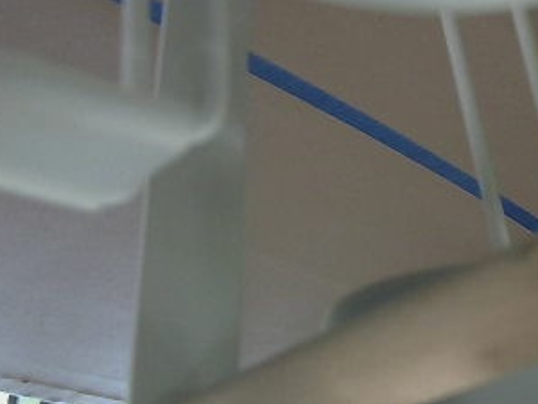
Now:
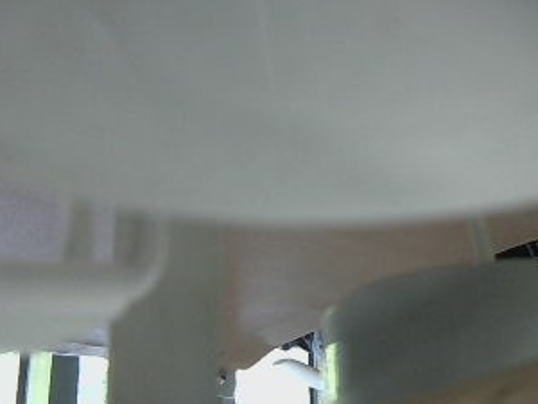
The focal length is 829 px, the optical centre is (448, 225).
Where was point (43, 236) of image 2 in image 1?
[46, 270]
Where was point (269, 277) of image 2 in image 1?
[267, 323]
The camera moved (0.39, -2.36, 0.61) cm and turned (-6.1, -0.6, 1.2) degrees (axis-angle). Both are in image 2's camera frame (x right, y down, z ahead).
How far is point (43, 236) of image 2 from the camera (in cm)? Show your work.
Same point in image 1: (46, 270)
Lens distortion: small
Corrected for the turn = (46, 270) rotated by (6.1, 0.6, -1.2) degrees = (57, 190)
Parallax in y = 190 - 236 = -46 px
Pixels from centre = 190 - 225 = -35 px
Depth = (focal length * move down - pixels from centre * move ahead) / parallax = (829 * (-2.36) - (-35) * 0.61) / (-46) = (-1956.44 - (-21.35)) / (-46) = -1935.09 / (-46) = 42.1 cm
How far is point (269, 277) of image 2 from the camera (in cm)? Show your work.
Same point in image 1: (267, 323)
Lens distortion: small
Corrected for the turn = (267, 323) rotated by (6.1, 0.6, -1.2) degrees = (278, 238)
Parallax in y = 238 - 277 = -39 px
Pixels from centre = 238 - 225 = 13 px
Depth = (focal length * move down - pixels from centre * move ahead) / parallax = (829 * (-2.36) - 13 * 0.61) / (-39) = (-1956.44 - 7.93) / (-39) = -1964.37 / (-39) = 50.4 cm
